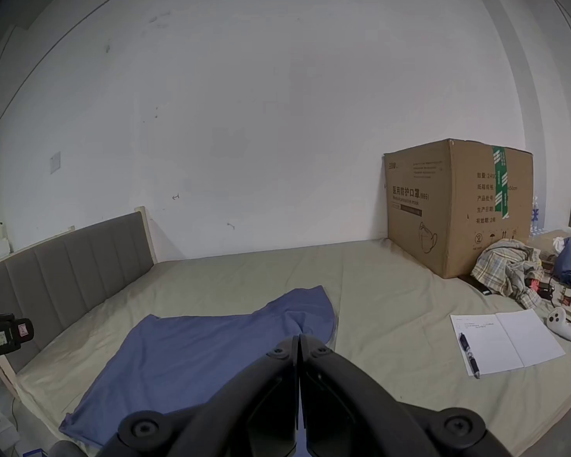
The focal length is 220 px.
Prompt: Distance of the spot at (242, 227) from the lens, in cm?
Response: 129.4 cm

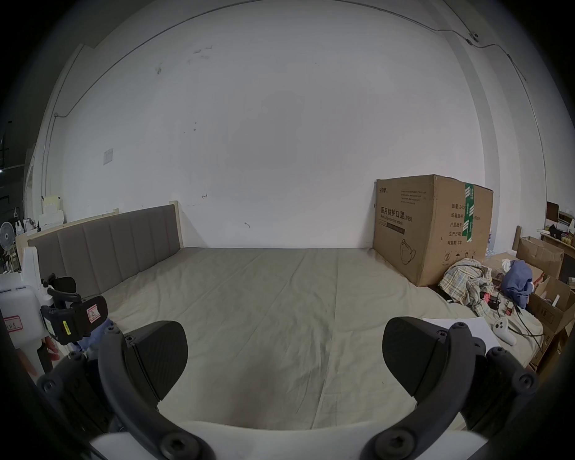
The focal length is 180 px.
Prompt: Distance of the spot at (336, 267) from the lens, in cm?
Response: 90.3 cm

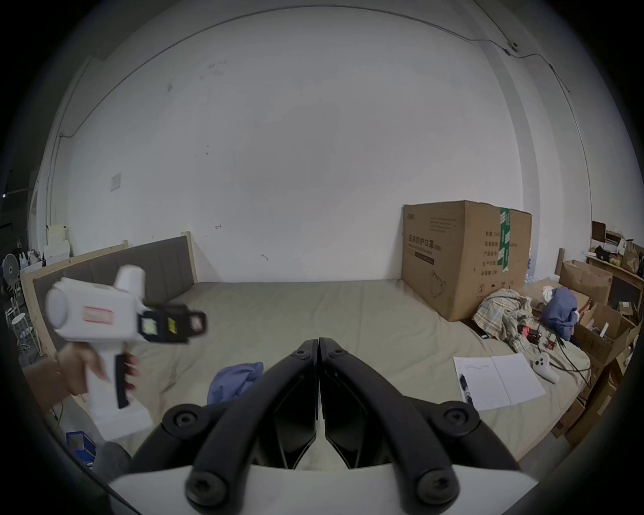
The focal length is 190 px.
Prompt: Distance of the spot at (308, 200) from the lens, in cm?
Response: 116.7 cm

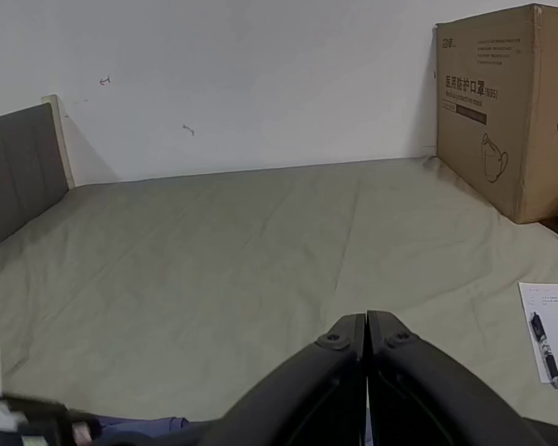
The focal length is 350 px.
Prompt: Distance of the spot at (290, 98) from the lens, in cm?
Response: 117.9 cm

